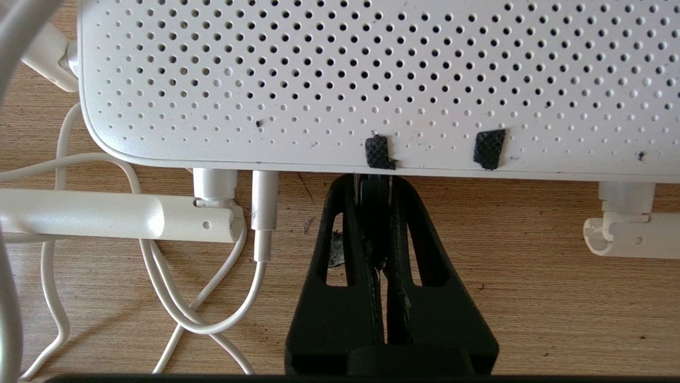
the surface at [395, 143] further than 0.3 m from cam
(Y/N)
N
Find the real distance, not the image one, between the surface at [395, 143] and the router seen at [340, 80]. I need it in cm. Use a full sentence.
The Euclidean distance from the surface at [395, 143] to the router seen at [340, 80] measures 2.6 cm.
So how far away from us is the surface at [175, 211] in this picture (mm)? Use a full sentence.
The surface at [175, 211] appears at a camera distance of 125 mm.
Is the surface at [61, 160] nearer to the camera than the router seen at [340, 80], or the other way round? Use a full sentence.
From the camera's viewpoint, the closer of the router seen at [340, 80] and the surface at [61, 160] is the router seen at [340, 80].
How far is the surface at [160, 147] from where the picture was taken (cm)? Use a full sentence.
From where the picture was taken, the surface at [160, 147] is about 11.2 cm away.
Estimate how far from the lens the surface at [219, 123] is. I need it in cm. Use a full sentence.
Looking through the camera, the surface at [219, 123] is about 11.0 cm away.
